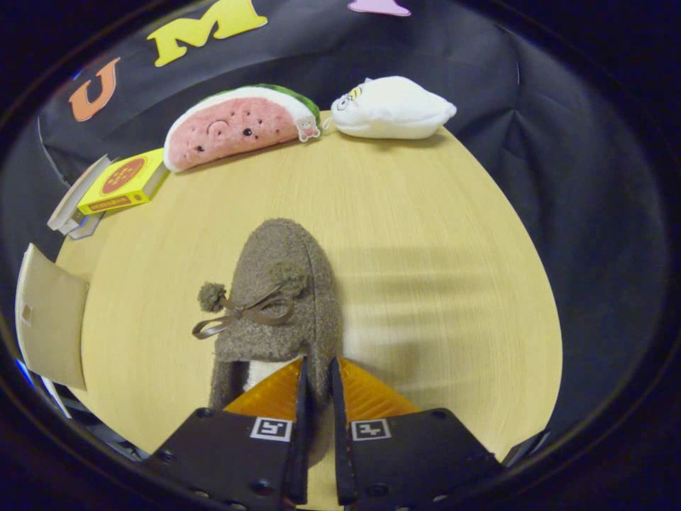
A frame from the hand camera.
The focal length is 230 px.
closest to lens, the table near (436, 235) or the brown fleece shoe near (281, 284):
the brown fleece shoe
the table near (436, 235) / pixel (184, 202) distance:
35.7cm
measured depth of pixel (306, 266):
16.1cm
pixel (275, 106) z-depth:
27.4cm
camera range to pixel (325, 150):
32.8cm
